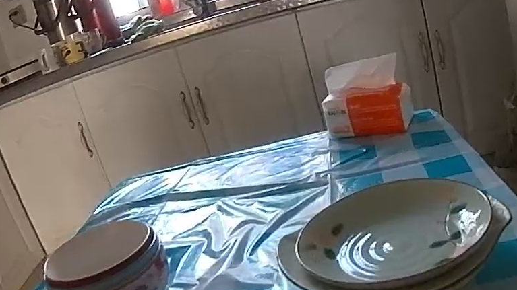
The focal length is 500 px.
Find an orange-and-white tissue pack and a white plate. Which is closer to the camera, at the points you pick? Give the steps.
Orange-and-white tissue pack: at (367, 101), depth ≈ 69.3 cm
White plate: at (389, 235), depth ≈ 39.5 cm
Depths: 39.5 < 69.3
Answer: white plate
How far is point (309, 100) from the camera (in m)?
1.473
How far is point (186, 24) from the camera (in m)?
1.365
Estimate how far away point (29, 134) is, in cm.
146.8
